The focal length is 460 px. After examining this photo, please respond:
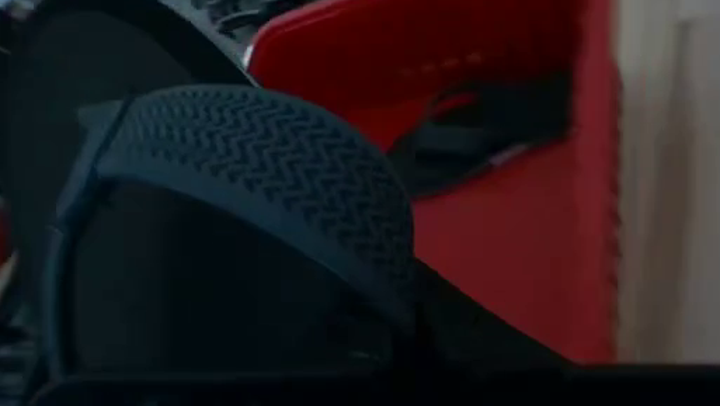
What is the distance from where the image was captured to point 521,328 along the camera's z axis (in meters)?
0.475

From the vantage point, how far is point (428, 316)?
7.4cm

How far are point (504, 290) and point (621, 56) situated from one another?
31.7 cm

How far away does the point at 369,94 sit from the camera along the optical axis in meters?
0.701

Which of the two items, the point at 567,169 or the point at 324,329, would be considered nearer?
the point at 324,329

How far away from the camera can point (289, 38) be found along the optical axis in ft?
1.990

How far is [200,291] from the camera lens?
0.129 meters

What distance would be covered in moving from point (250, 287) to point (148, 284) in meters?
0.036

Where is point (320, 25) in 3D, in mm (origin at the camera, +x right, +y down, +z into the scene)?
(-51, -227, 580)

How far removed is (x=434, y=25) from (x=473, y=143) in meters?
0.154

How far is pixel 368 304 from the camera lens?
7.6cm

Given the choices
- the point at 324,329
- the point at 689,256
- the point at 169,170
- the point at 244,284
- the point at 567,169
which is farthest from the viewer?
the point at 567,169

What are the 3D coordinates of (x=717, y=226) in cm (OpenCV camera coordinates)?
(32.6, 2.2, 41.6)

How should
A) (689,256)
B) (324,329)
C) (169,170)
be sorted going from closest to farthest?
(324,329) → (169,170) → (689,256)

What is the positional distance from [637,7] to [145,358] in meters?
0.657

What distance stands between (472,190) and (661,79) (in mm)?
239

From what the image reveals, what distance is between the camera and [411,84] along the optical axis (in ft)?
2.176

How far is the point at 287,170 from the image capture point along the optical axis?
85mm

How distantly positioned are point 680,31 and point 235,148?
0.605m

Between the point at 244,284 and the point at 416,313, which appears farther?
the point at 244,284

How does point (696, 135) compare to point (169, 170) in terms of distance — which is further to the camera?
point (696, 135)

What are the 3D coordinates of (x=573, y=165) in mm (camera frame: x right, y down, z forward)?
(237, -42, 508)

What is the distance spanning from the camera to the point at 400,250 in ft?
0.296
